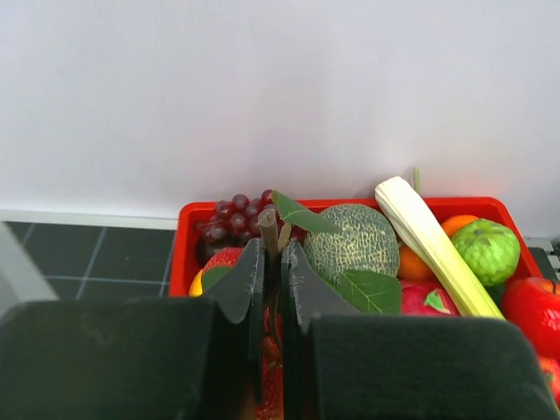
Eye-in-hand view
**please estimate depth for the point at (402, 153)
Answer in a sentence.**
The camera sees the point at (402, 153) at a depth of 40.7 centimetres.

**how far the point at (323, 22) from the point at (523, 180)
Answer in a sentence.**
As the crow flies, the point at (323, 22) to the point at (523, 180) is 33.8 centimetres.

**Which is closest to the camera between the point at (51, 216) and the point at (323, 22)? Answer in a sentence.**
From the camera's viewpoint, the closer of the point at (51, 216) and the point at (323, 22) is the point at (323, 22).

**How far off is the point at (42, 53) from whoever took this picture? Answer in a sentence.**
Seen from the camera, the point at (42, 53) lies at a depth of 31.6 centimetres.

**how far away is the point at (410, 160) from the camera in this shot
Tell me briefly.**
The point at (410, 160) sits 41.7 centimetres from the camera.

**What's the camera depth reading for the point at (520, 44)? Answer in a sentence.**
The point at (520, 44) has a depth from the camera of 29.7 centimetres.

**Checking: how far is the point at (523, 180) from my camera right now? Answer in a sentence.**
As far as I can tell, the point at (523, 180) is 44.2 centimetres from the camera.

